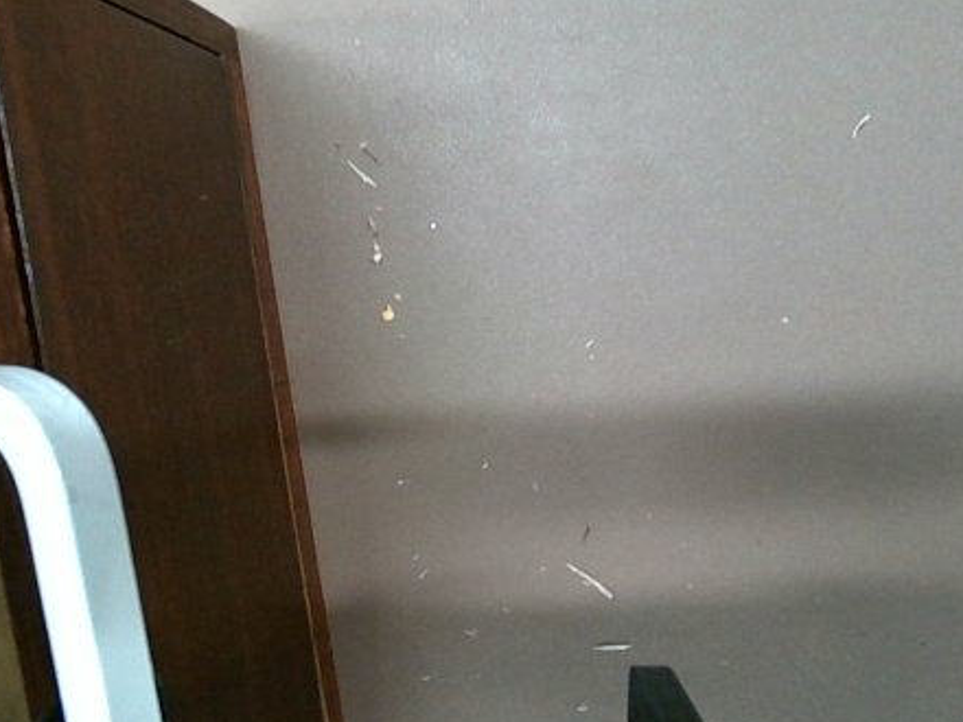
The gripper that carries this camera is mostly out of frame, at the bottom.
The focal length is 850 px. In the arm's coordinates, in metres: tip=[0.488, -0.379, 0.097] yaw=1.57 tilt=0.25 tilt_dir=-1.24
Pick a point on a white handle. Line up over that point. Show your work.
White handle: at (44, 432)
Going straight down, the gripper lands at: (480, 519)
Error right in the image ≈ -0.032 m
Error up in the image ≈ 0.063 m
Image right, in the arm's axes = (cos(yaw), sin(yaw)) = (cos(1.57), sin(1.57)) = (0.001, 1.000)
Image up, in the arm's axes = (-sin(yaw), cos(yaw)) = (-1.000, 0.001)
Move = error right × image right + error up × image up = -0.032 × (0.001, 1.000) + 0.063 × (-1.000, 0.001) = (-0.063, -0.032) m
Goal = tip + move = (0.488, -0.379) + (-0.063, -0.032) = (0.425, -0.411) m
Length of the move = √((-0.063)² + (-0.032)²) = 0.071 m
Lined up before the move (within 0.02 m)? 0.071 ≥ 0.02, so no
